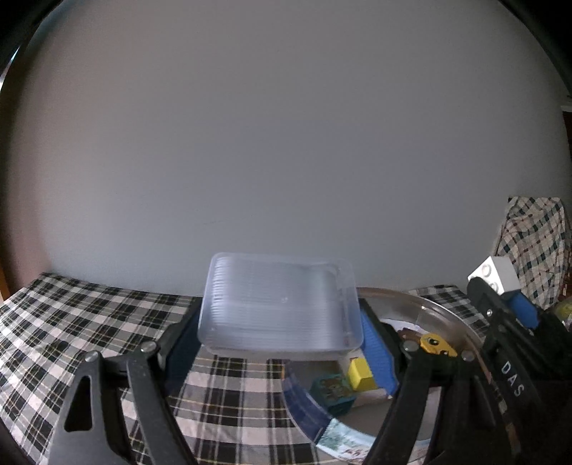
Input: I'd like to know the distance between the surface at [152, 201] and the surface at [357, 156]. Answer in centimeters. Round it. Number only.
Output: 36
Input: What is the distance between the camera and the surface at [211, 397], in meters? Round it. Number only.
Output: 0.19
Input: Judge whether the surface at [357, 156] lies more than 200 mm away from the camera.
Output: Yes
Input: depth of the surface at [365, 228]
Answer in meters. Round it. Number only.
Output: 0.38
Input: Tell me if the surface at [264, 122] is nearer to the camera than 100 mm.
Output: No
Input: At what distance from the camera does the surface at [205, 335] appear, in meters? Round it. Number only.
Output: 0.09
